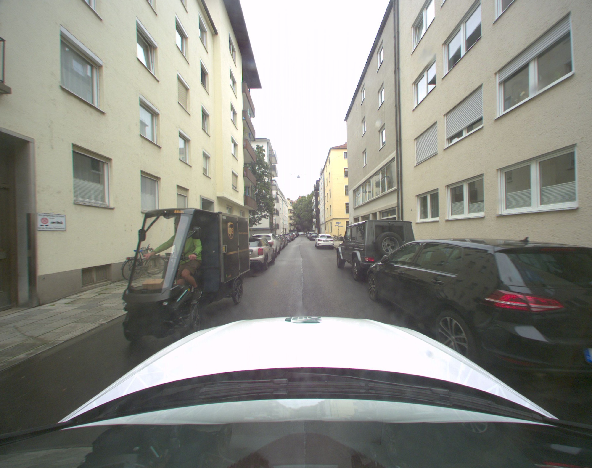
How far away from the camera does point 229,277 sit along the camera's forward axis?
4630 mm

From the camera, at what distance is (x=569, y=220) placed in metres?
4.72

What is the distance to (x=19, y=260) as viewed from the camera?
4.83 meters

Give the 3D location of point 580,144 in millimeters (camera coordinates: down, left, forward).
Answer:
(-1779, -5731, 4527)

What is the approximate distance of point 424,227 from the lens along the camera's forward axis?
10232 mm

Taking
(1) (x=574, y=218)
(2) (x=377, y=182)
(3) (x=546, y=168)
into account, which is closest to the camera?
(1) (x=574, y=218)

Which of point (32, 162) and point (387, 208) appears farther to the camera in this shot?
point (387, 208)

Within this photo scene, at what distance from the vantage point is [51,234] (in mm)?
5205

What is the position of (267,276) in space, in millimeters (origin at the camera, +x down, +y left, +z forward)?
(1574, 1181, 8031)

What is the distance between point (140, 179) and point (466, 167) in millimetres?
11678

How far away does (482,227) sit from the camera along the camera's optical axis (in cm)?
698

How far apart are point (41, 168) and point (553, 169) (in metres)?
12.9

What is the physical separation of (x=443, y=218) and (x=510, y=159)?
3.21 metres

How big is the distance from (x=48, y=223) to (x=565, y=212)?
11601mm

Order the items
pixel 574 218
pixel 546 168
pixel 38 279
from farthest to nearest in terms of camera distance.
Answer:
1. pixel 546 168
2. pixel 38 279
3. pixel 574 218

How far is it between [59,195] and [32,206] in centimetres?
62

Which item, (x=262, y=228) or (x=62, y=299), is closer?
(x=62, y=299)

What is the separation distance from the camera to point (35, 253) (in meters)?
4.85

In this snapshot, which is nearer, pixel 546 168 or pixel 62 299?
pixel 62 299

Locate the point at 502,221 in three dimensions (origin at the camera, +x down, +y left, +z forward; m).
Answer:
(-0.31, -5.76, 6.29)

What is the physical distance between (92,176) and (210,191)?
7.98 meters

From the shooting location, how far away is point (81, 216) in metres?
5.92

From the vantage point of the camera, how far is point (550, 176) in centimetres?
616
